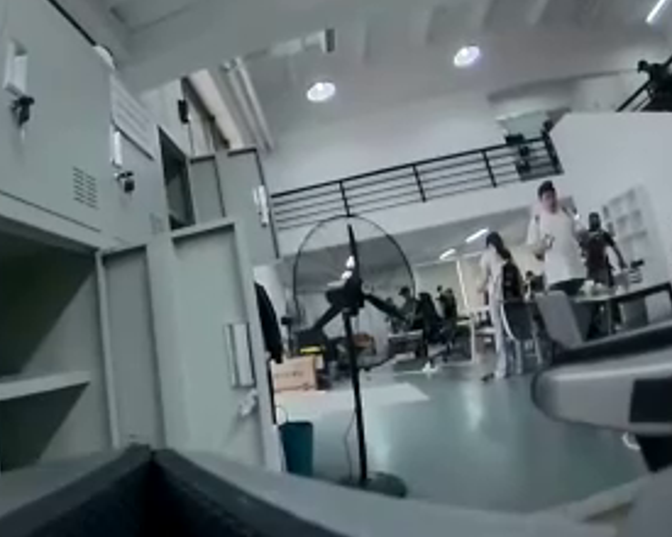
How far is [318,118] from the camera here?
229.82 inches

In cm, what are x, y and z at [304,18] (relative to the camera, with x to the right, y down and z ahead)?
(-5.5, -116.1, 158.5)

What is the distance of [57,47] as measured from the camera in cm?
44.6

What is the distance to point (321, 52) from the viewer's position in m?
4.824

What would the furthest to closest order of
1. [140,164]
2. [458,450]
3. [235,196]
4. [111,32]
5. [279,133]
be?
[279,133]
[458,450]
[111,32]
[235,196]
[140,164]

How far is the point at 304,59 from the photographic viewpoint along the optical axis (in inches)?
191.39

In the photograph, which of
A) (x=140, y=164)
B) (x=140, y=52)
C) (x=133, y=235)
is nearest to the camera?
(x=133, y=235)

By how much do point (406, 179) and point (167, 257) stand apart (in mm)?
5752

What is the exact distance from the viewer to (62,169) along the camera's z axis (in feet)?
1.420

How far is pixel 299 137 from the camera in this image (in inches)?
229.70

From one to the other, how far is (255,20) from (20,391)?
1.777 metres

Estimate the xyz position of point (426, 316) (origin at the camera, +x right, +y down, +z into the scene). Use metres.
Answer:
(1.252, 0.642, 5.443)

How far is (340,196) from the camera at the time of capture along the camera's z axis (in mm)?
5948

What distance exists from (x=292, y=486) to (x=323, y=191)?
5.984 metres

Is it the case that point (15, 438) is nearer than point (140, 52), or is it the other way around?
point (15, 438)

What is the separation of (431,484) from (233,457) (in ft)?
6.115

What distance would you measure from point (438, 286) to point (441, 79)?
10.170ft

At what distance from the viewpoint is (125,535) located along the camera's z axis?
0.075 metres

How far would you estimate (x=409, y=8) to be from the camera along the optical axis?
1677mm

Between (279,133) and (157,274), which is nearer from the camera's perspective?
(157,274)

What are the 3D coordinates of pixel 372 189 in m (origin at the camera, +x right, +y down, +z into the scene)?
(0.587, -1.200, 5.929)

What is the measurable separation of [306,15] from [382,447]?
257.9cm

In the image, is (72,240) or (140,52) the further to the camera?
(140,52)
